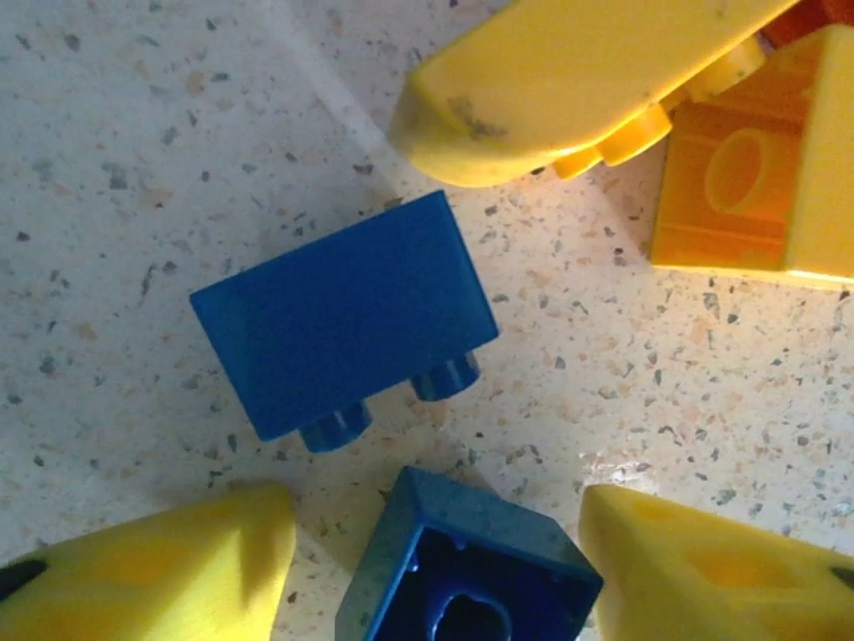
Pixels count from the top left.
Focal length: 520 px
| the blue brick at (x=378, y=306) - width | 2 centimeters |
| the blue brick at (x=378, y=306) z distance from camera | 6 centimeters |
